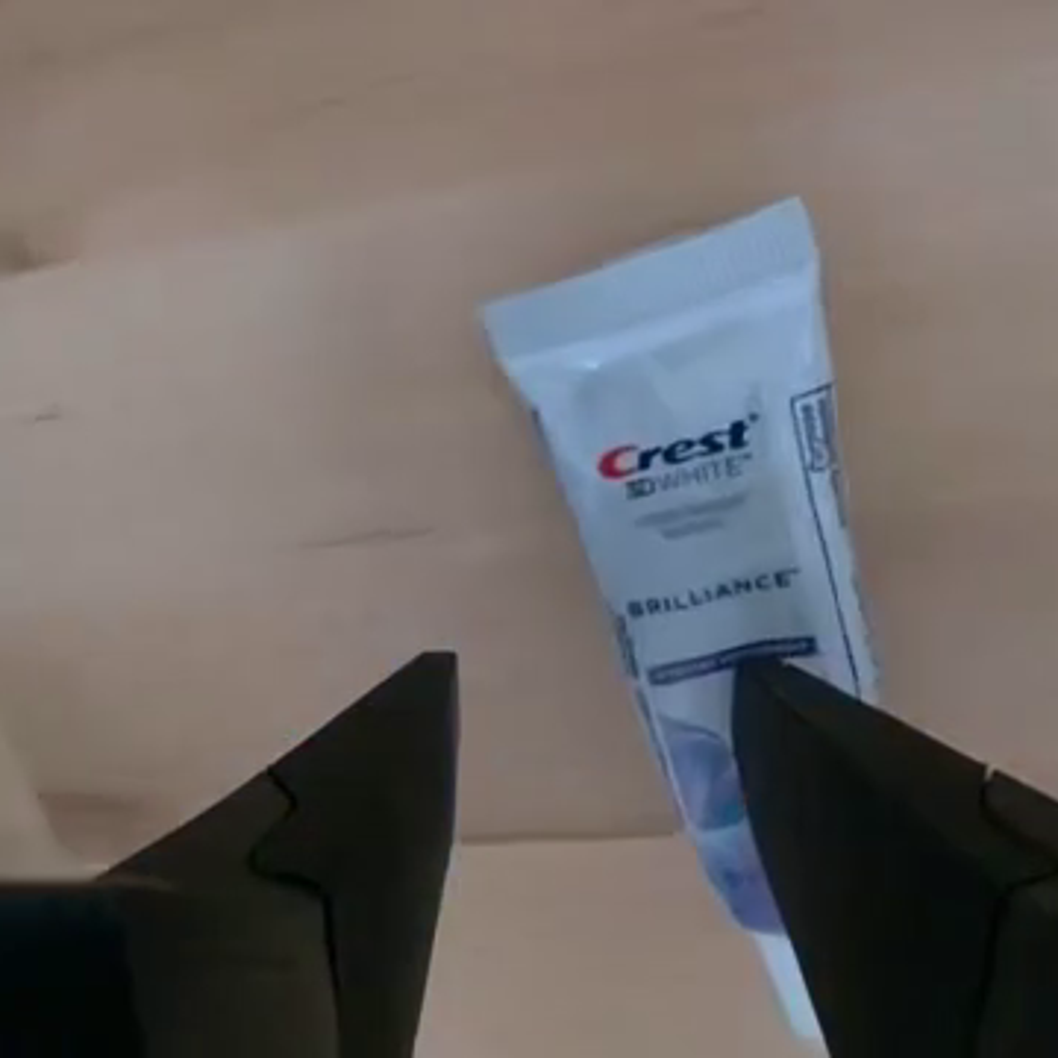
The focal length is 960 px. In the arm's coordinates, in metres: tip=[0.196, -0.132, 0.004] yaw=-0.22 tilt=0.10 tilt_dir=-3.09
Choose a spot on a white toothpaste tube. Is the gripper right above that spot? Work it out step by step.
White toothpaste tube: at (700, 530)
Spot straight below the gripper: (608, 603)
Error right in the image ≈ 0.010 m
Error up in the image ≈ 0.020 m
Image right, in the arm's axes = (cos(yaw), sin(yaw)) = (cos(-0.22), sin(-0.22)) = (0.976, -0.218)
Image up, in the arm's axes = (-sin(yaw), cos(yaw)) = (0.218, 0.976)
Move = error right × image right + error up × image up = 0.010 × (0.976, -0.218) + 0.020 × (0.218, 0.976) = (0.014, 0.017) m
Goal = tip + move = (0.196, -0.132) + (0.014, 0.017) = (0.210, -0.115) m
Distance to move = √(0.014² + 0.017²) = 0.022 m
Lined up (within 0.02 m)? 0.022 ≥ 0.02, so no
